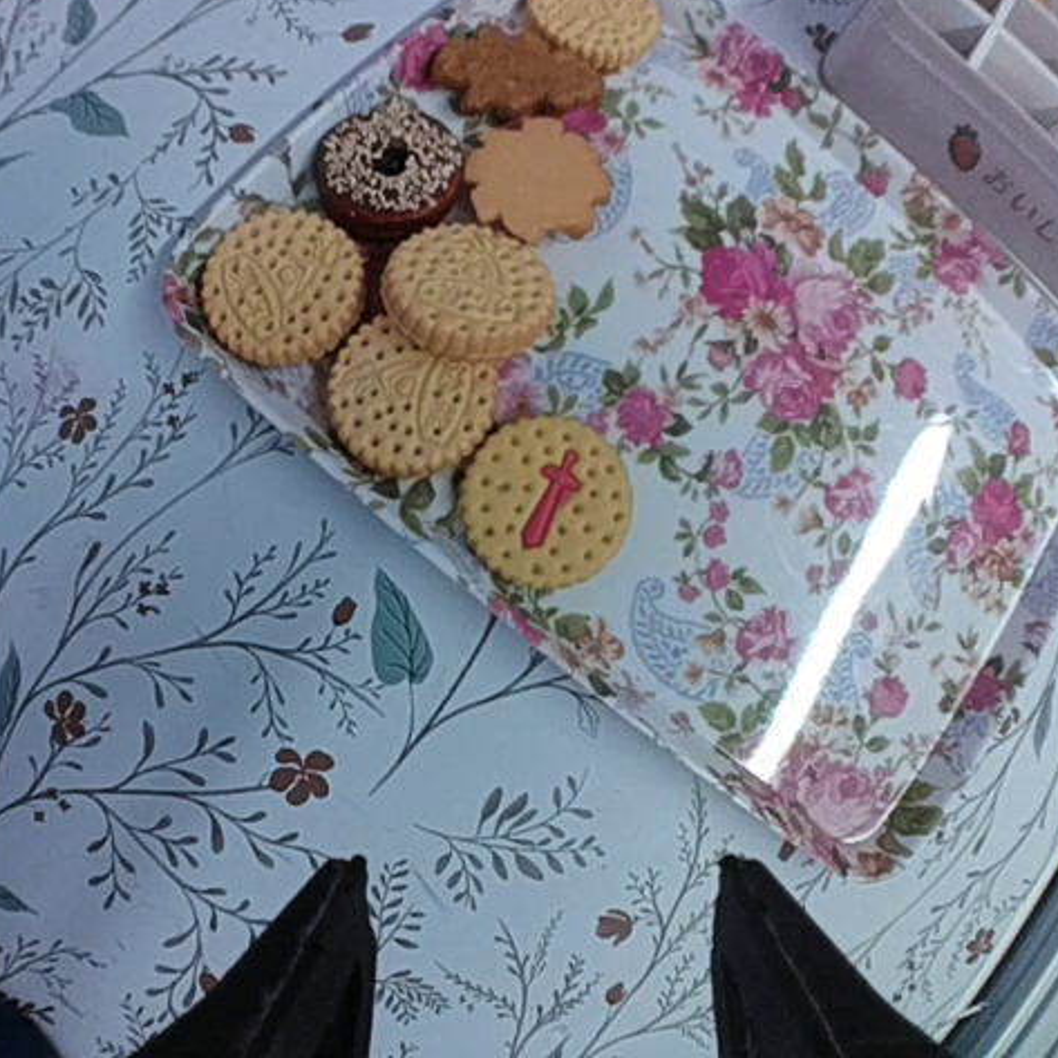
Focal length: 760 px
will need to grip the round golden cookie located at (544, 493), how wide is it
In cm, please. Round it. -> ~5 cm
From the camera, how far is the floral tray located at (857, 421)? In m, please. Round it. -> ~0.23 m
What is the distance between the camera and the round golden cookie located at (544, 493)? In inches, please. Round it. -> ~8 in
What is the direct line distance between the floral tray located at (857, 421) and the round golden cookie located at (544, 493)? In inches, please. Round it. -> ~4 in
